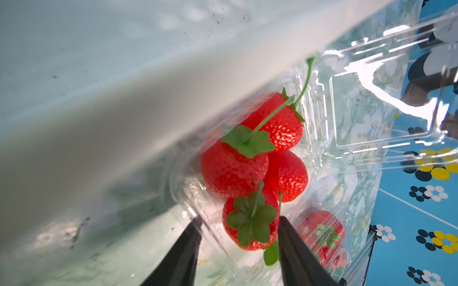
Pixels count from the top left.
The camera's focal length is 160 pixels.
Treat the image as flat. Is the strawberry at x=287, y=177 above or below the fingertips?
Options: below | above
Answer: above
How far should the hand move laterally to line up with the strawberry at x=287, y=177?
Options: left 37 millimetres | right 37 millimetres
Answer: right 37 millimetres
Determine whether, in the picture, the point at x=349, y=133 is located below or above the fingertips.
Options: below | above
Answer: above
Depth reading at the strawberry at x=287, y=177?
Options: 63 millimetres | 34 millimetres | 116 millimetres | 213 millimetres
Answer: 116 millimetres
